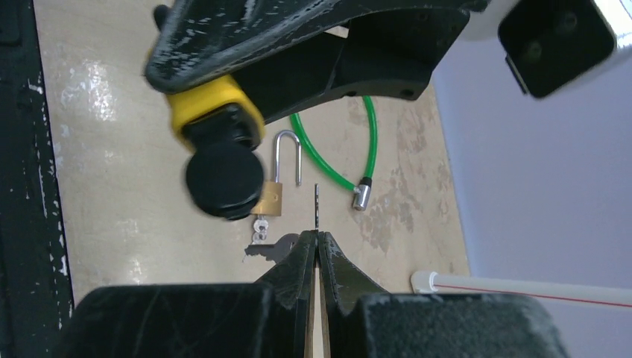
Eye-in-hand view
further back: the spot at (244, 153) or the spot at (21, 129):
spot at (21, 129)
camera range to the spot at (93, 198) (metres):
0.318
farther from lens, the spot at (420, 136) or the spot at (203, 46):
spot at (420, 136)
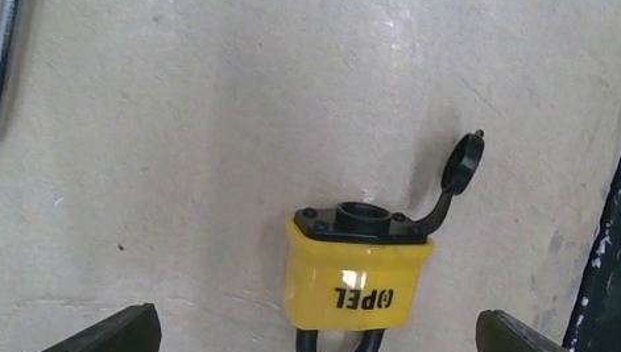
camera range to the spot at (161, 247) (metres):
0.199
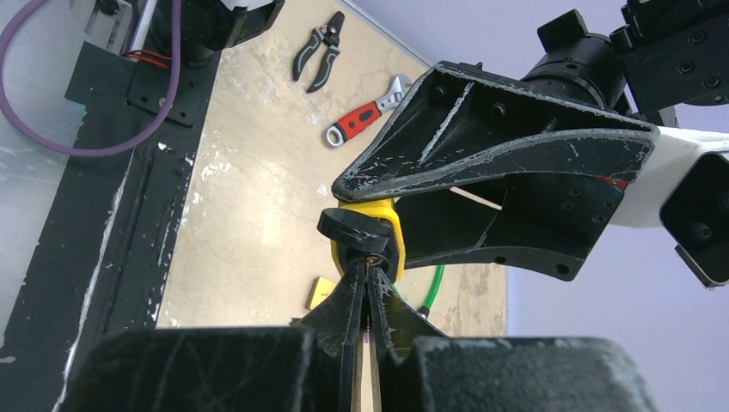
camera range to the spot at (490, 321) (metres):
0.790
